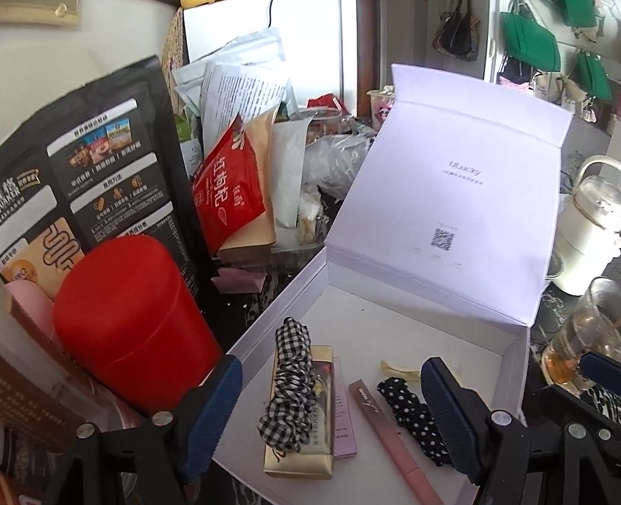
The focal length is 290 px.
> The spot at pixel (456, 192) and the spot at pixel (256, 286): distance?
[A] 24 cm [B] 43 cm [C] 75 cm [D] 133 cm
A
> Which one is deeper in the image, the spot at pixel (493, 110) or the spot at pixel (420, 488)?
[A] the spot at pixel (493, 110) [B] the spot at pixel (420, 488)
A
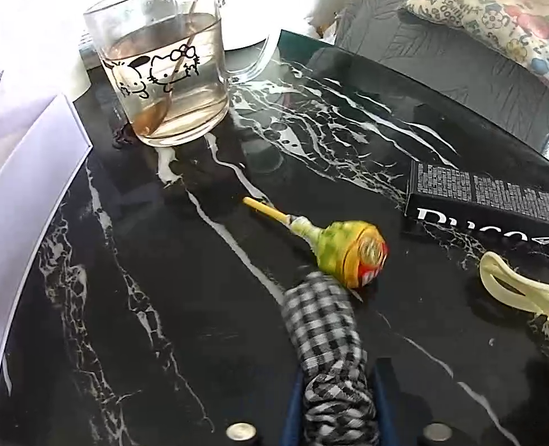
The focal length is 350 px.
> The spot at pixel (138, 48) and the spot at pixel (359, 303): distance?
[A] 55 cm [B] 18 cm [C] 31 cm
B
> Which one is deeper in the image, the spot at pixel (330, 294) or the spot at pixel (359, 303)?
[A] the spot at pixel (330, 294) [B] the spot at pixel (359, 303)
B
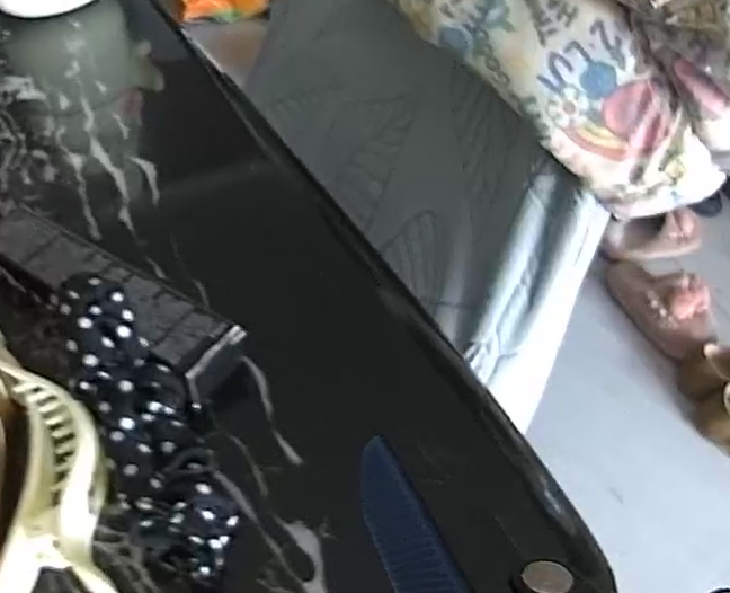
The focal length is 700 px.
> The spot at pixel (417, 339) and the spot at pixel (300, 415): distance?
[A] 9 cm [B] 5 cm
B
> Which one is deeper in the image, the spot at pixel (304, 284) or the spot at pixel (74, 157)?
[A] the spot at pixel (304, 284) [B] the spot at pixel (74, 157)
B
